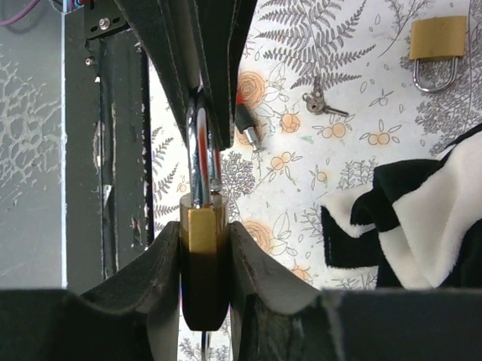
What's the real length of the padlock seen at (438, 35), longest dimension? approximately 5.6 cm
How far are the padlock seen at (438, 35) and the black-and-white cloth seen at (450, 222) from each other? approximately 15.9 cm
